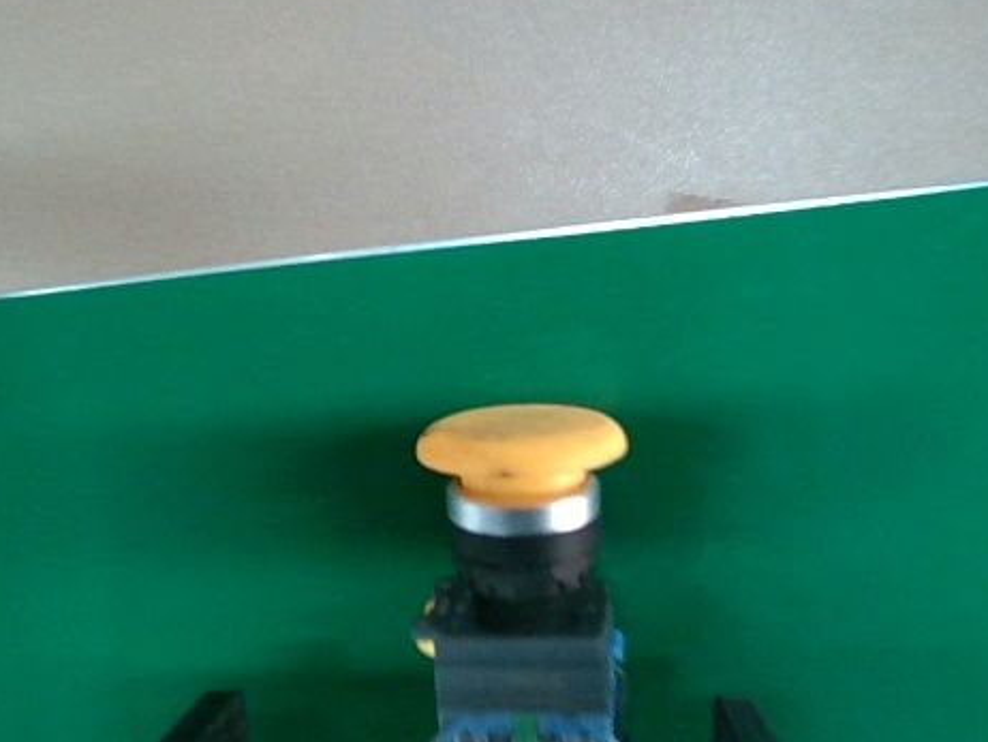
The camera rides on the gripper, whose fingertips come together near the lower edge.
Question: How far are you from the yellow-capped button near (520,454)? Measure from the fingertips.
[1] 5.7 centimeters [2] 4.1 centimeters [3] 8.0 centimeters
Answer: [1]

